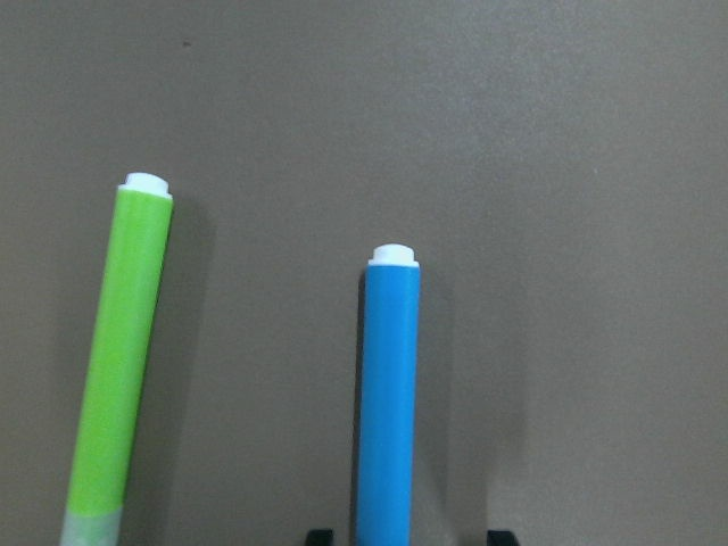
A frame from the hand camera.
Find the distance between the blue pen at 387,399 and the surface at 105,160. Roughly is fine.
Around 0.11m.
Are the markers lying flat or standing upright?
Lying flat
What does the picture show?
A green marker and a blue marker with white ends lie on a plain grey-brown surface, with two dark gripper tips at the bottom edge.
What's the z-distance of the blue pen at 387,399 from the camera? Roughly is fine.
Around 0.15m.
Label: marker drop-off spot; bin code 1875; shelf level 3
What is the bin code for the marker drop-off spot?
1875
